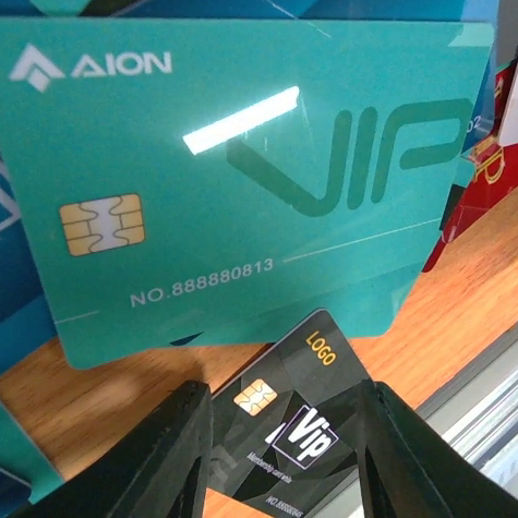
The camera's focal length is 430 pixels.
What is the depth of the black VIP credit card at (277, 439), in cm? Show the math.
True size ≈ 5.3 cm
Opposite edges: (218, 490), (362, 367)
Size in the image = sqrt((362 - 218)^2 + (490 - 367)^2) = 189 px
Depth = focal length * true size / size in the image = 430 * 5.3 / 189 = 12.1 cm
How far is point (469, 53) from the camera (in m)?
0.082
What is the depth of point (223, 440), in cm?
10.6
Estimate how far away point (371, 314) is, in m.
0.115
